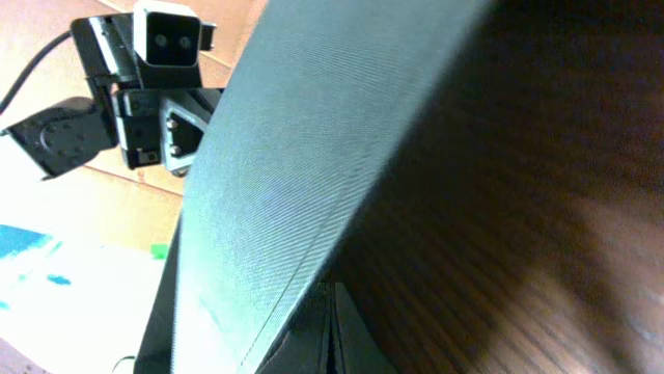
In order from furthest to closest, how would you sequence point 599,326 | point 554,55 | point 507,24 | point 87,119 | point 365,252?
1. point 87,119
2. point 365,252
3. point 507,24
4. point 554,55
5. point 599,326

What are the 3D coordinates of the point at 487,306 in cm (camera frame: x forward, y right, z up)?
(11.1, 5.3, -4.0)

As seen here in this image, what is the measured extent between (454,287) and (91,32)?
0.354 metres

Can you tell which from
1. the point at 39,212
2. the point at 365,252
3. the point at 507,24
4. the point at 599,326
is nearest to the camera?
the point at 599,326

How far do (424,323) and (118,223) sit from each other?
109.4 centimetres

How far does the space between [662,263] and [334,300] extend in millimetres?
77

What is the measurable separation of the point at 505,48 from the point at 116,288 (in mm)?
1286

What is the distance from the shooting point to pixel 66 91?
0.751 metres

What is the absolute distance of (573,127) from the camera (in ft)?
0.334

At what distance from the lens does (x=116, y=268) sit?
42.04 inches

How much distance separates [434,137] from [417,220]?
38mm

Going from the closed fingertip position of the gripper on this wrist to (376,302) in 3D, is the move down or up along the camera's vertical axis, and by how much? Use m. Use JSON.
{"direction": "down", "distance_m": 0.021}

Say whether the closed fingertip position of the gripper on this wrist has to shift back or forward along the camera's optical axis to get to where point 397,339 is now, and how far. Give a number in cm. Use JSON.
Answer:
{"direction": "forward", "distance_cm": 4.7}

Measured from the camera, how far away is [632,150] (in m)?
0.087

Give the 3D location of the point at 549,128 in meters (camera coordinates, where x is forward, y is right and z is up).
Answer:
(0.108, 0.071, 0.019)

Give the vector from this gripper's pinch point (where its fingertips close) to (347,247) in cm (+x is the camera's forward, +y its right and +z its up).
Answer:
(9.8, 1.0, -0.1)

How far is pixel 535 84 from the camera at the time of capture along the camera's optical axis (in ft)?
0.380

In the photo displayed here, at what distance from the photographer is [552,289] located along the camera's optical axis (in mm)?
96

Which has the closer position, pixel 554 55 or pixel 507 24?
pixel 554 55

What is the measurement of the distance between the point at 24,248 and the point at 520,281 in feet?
4.212

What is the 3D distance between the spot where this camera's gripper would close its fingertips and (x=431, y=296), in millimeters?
56

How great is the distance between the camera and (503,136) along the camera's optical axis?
0.400ft

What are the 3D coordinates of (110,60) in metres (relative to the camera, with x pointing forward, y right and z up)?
(0.302, -0.198, 0.113)

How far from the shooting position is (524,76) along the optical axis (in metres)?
0.121

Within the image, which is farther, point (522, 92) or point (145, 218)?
point (145, 218)

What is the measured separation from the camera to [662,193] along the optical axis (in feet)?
0.263

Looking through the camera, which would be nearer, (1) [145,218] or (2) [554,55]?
(2) [554,55]
